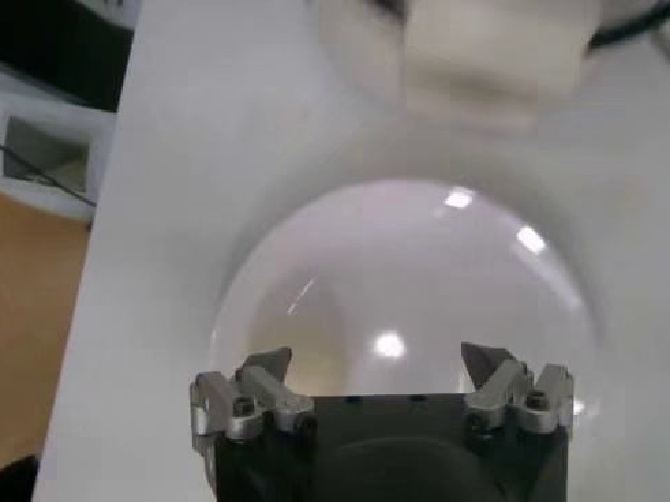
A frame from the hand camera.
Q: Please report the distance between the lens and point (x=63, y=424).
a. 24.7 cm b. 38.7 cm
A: b
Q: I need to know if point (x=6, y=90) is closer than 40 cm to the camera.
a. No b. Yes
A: a
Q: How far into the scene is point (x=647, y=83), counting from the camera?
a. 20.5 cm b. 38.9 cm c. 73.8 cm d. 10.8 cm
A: b
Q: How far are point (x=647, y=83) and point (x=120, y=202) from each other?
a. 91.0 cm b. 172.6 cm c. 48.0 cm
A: c
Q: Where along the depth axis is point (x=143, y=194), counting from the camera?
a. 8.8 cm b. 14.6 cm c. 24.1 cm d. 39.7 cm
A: d
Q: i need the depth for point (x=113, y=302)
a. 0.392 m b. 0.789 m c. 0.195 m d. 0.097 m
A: a
